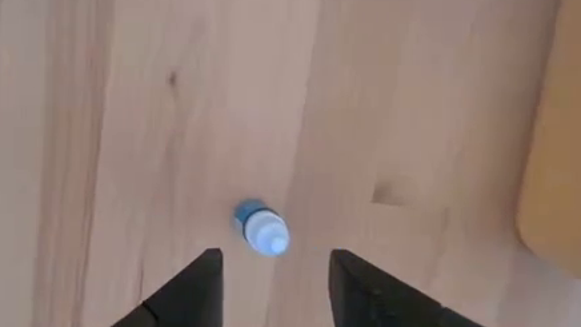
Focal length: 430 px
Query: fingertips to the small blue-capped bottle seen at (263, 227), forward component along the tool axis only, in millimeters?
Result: Roughly 72 mm ahead of the tips.
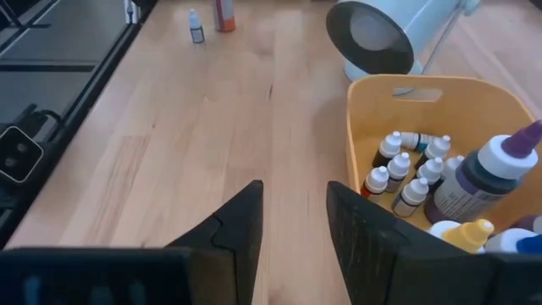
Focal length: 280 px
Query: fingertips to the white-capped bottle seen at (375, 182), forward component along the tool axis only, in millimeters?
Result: Roughly 108 mm ahead of the tips.
